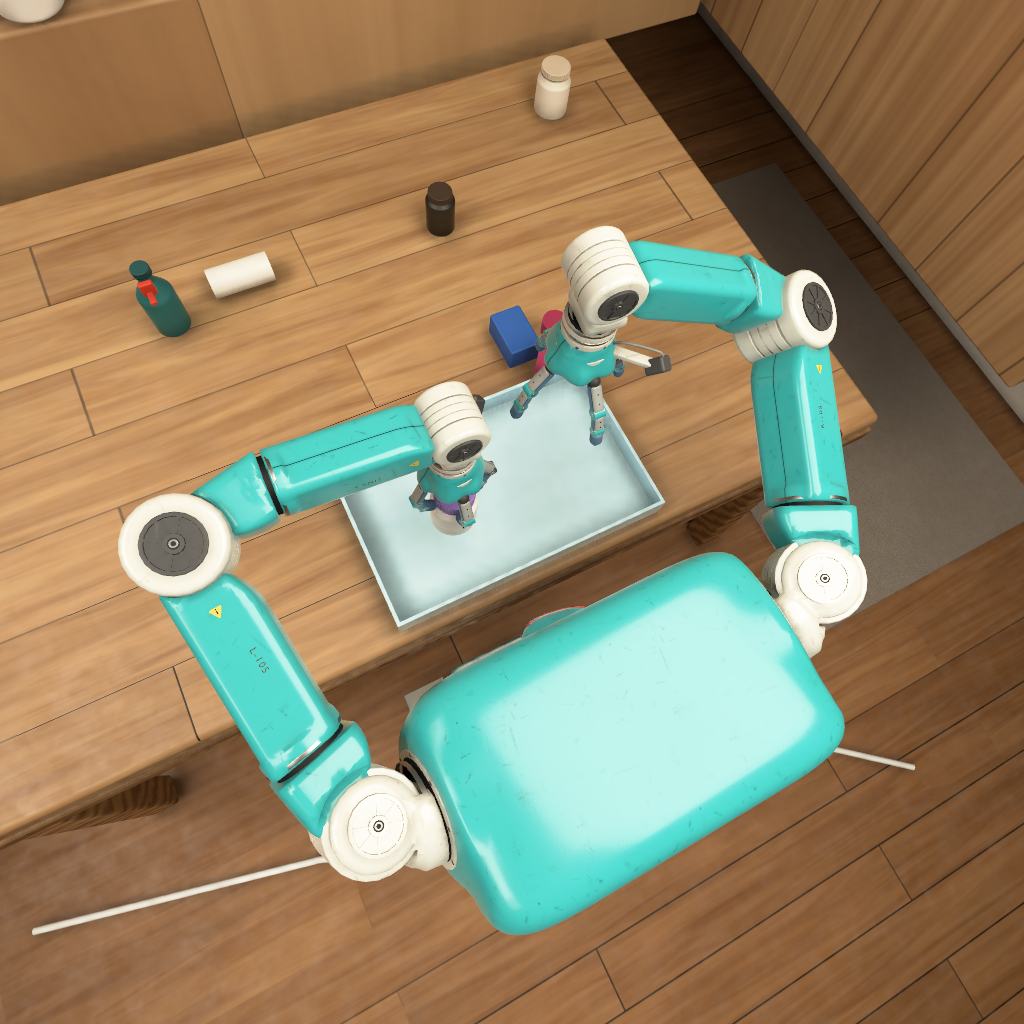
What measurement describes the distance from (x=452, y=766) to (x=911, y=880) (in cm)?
165.5

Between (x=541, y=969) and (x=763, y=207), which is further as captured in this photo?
(x=763, y=207)

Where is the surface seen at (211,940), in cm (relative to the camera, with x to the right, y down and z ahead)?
(-68.0, 97.0, 153.7)

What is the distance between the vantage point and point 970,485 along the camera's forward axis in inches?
82.61

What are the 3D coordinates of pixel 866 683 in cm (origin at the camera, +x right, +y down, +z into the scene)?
(97.5, 47.2, 186.7)

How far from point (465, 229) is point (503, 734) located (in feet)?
3.419

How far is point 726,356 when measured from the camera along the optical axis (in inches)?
50.89

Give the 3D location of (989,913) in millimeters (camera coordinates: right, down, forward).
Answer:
(1192, 1002, 1695)

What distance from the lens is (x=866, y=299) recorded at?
2.311m

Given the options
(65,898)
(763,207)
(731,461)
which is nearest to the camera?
(731,461)

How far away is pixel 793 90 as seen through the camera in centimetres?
155.9

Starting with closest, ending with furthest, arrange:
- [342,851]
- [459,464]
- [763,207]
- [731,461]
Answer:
[342,851] < [459,464] < [731,461] < [763,207]

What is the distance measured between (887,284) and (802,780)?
168.8cm

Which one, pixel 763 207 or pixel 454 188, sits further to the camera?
pixel 763 207

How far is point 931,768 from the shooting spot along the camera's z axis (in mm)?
1804

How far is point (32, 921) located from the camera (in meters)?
1.521

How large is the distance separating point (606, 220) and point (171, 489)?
97.1 cm

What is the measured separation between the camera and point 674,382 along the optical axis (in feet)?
4.144

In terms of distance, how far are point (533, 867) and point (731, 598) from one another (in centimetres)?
32.8

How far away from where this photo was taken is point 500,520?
1.136 meters

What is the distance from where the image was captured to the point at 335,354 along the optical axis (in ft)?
4.011

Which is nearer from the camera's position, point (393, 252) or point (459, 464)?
point (459, 464)

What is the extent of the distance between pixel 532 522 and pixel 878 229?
2.041m
